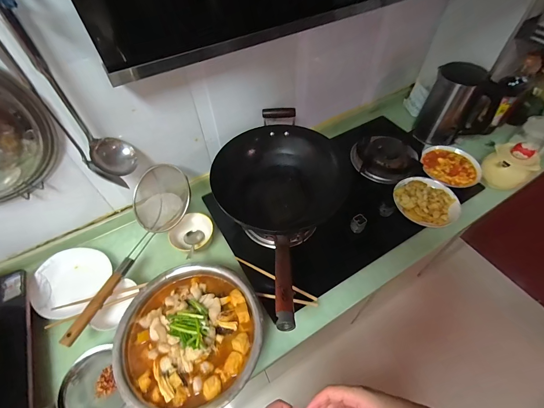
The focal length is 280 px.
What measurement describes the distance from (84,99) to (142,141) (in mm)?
148

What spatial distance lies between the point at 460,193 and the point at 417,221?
277mm

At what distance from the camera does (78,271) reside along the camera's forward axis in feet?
2.38

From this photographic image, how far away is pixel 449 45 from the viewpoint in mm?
952

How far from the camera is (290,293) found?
47.8 cm

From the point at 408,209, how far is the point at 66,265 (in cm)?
93.1

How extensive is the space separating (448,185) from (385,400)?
689mm

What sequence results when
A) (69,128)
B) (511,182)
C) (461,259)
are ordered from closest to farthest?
(69,128) → (511,182) → (461,259)

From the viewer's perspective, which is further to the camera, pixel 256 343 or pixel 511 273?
pixel 511 273

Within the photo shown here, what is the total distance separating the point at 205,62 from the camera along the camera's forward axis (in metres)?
0.64

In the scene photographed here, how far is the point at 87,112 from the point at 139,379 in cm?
53.8

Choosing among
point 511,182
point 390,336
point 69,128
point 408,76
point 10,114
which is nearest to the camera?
point 10,114

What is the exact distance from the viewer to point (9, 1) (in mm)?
375

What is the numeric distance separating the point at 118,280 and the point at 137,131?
351 millimetres

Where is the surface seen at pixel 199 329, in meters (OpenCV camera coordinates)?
(-0.143, 0.248, 0.544)

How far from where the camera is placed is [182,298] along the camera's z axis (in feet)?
1.98

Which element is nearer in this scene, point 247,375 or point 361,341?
point 247,375

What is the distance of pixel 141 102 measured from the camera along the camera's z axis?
61.3 centimetres

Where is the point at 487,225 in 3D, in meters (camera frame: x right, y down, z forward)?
(1.203, 0.118, 1.543)

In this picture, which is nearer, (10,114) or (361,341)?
(10,114)

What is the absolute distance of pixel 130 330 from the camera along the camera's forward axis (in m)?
0.57

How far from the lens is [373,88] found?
97.6cm

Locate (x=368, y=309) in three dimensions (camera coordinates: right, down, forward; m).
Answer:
(0.516, 0.561, 1.472)
